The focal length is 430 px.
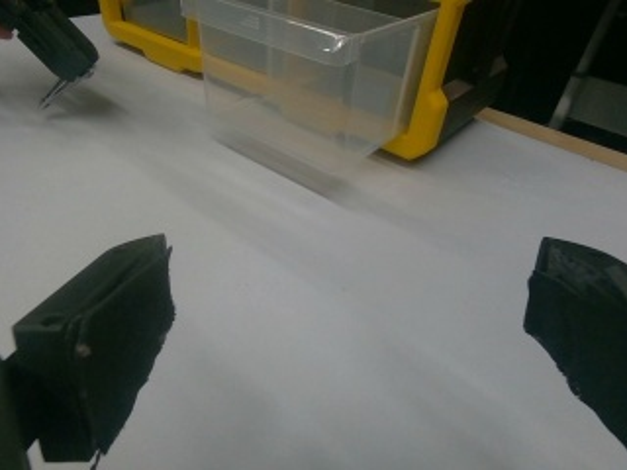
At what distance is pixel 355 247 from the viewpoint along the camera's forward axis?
0.774 ft

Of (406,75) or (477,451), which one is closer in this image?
(477,451)

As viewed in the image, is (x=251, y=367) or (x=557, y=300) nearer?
(x=557, y=300)

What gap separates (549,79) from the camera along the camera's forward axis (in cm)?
143.4

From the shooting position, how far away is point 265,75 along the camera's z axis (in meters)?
0.244

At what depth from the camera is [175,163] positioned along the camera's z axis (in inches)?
11.29

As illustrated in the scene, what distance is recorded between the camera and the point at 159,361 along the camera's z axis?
16.7cm

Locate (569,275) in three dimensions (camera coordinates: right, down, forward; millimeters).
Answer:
(47, 7, 78)

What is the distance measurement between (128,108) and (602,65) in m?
1.528

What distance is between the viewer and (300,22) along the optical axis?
205 mm

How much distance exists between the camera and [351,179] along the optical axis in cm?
29.3

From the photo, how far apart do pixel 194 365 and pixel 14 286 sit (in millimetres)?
96

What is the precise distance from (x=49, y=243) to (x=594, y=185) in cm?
36.5

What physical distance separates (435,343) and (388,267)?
50mm

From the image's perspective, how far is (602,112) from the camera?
4.610ft

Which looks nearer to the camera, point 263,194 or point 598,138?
point 263,194

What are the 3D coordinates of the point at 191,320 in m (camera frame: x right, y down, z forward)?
(-0.054, 0.037, 0.186)

